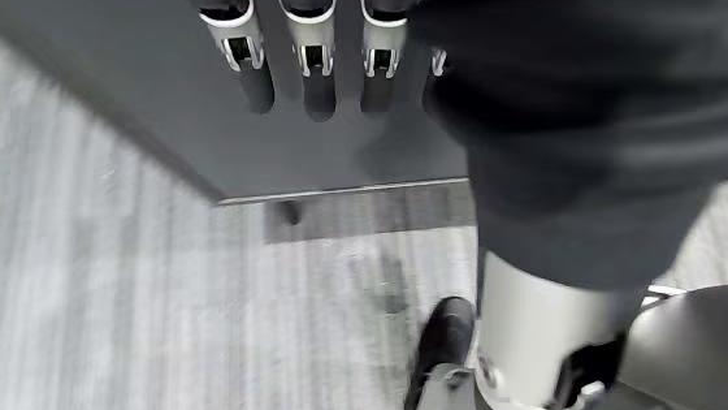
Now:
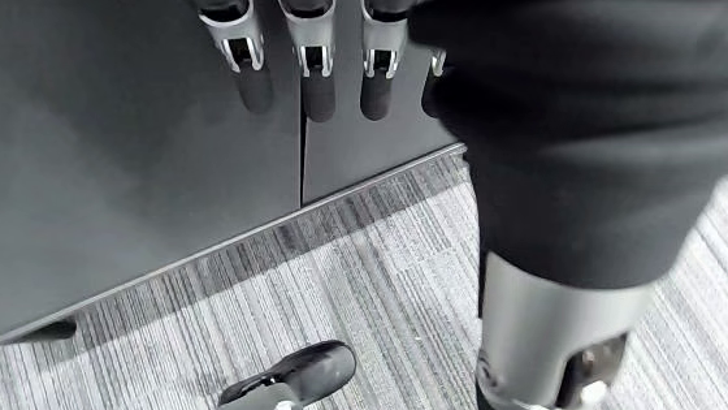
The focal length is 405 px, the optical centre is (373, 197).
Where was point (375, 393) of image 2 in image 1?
hidden
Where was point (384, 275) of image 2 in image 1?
hidden
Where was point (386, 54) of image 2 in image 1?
on the gripper
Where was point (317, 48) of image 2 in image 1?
on the gripper
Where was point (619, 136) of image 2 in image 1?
on the gripper
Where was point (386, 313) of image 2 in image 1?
hidden
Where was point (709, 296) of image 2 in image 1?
out of view
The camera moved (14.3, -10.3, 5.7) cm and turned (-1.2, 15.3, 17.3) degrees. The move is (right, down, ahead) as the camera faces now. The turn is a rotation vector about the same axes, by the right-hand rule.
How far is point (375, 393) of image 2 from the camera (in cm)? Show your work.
In image 1: hidden, so can't triangulate
Depth: about 59.2 cm
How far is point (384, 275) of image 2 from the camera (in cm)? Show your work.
In image 1: hidden, so can't triangulate
Depth: about 64.9 cm
